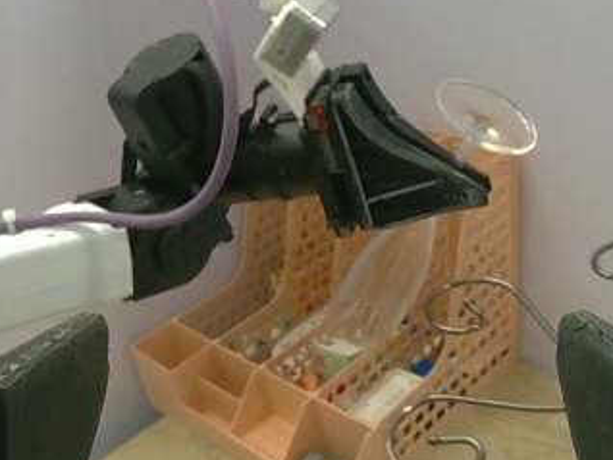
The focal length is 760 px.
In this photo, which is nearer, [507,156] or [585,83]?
[585,83]

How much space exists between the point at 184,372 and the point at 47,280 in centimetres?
43.1

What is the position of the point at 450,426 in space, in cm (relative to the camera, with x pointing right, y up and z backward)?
(15.6, -21.4, -81.2)

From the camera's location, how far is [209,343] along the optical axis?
87.2cm

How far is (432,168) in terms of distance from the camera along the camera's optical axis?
0.489 m

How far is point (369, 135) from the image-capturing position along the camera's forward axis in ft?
1.570

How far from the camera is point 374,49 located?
2.848ft

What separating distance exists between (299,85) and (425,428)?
1.462 ft

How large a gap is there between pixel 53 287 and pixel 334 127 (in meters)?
0.193

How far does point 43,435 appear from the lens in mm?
118

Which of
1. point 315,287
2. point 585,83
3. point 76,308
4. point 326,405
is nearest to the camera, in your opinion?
point 76,308

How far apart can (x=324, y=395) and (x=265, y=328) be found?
182mm

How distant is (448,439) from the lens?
2.619 feet

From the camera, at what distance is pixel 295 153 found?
1.629 feet

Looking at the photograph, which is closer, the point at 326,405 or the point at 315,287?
the point at 326,405

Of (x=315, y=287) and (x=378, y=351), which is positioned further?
(x=315, y=287)

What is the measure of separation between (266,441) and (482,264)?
0.298m

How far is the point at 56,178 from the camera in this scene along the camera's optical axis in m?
0.792

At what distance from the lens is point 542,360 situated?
0.877 meters

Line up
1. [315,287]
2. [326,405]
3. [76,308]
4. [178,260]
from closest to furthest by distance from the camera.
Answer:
1. [76,308]
2. [178,260]
3. [326,405]
4. [315,287]

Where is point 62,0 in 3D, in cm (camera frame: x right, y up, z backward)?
(-23.7, 22.3, -74.9)

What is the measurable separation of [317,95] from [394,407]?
1.211ft

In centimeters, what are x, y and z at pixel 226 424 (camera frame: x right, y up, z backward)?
(-9.0, -22.0, -85.5)
